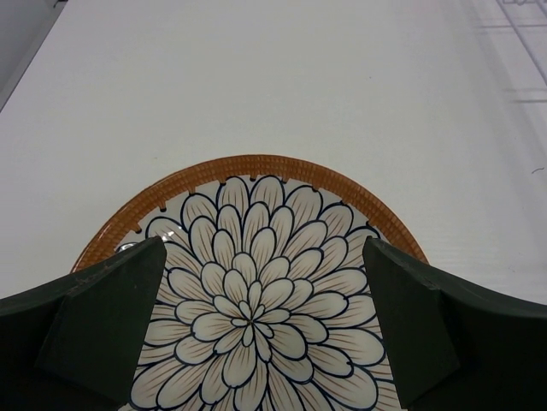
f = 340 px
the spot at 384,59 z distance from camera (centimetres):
32
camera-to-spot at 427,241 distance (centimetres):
23
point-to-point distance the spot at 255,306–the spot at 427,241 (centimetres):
12
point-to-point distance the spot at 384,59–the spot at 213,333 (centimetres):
29
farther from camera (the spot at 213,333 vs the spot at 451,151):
spot at 451,151
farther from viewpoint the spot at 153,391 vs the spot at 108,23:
spot at 108,23
